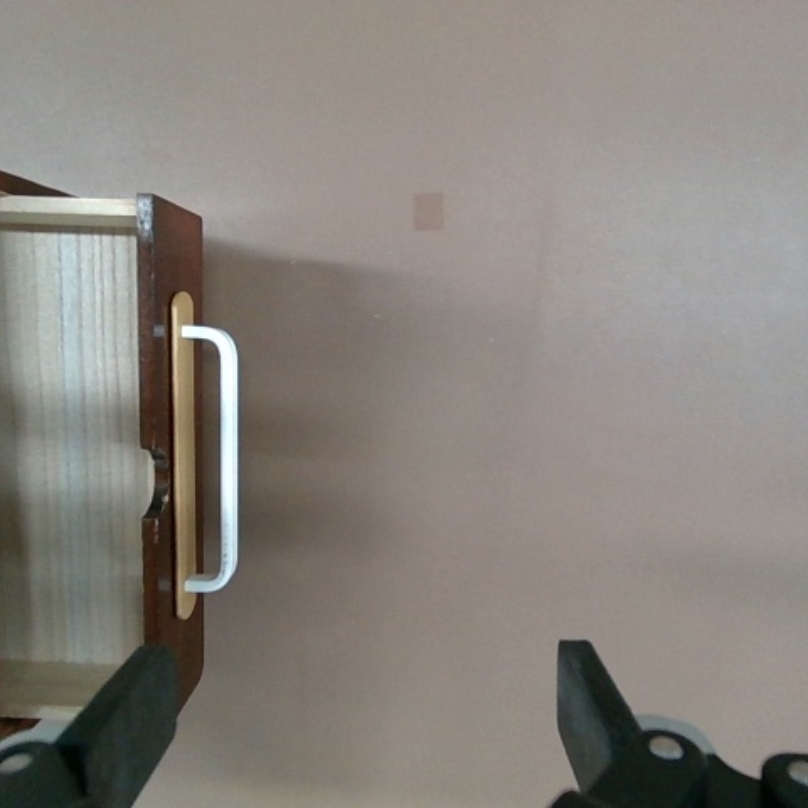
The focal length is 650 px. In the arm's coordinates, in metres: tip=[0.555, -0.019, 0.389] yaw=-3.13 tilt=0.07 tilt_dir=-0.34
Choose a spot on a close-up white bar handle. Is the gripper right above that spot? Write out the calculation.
Close-up white bar handle: at (199, 581)
Where the gripper would land: (420, 409)
Error right in the picture ≈ -0.141 m
Error up in the picture ≈ -0.094 m
Picture right, in the arm's axes = (cos(yaw), sin(yaw)) = (cos(-3.13), sin(-3.13)) = (-1.000, -0.012)
Picture up, in the arm's axes = (-sin(yaw), cos(yaw)) = (0.012, -1.000)
Move = error right * picture right + error up * picture up = -0.141 * (-1.000, -0.012) + (-0.094) * (0.012, -1.000) = (0.140, 0.096) m
Target = tip + move = (0.555, -0.019) + (0.140, 0.096) = (0.695, 0.077) m
Length of the move = sqrt(0.140^2 + 0.096^2) = 0.170 m
Lined up (within 0.02 m)? 0.170 >= 0.02, so no
